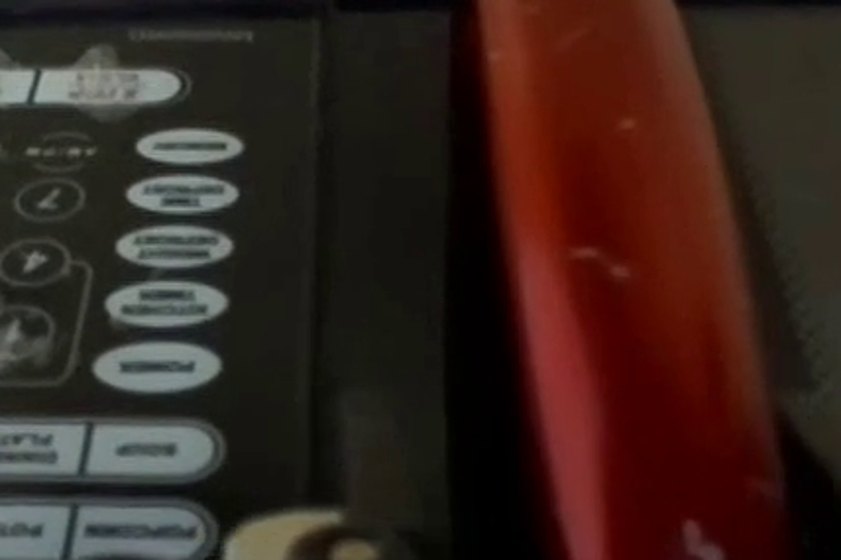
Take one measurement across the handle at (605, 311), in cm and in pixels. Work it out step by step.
Physical span ≈ 2.4 cm
Edge pixels: (518, 326), (747, 288)
Span in pixels = sqrt((747 - 518)^2 + (326 - 288)^2) = 232 px
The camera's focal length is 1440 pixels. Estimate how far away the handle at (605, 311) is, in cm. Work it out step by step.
Depth = focal length * physical span / span in pixels = 1440 * 2.4 / 232 = 14.9 cm
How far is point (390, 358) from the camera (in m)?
0.200
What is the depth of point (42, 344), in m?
0.202
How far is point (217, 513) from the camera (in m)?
0.178
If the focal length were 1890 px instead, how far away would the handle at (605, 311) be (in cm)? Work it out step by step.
Depth = focal length * physical span / span in pixels = 1890 * 2.4 / 232 = 19.6 cm
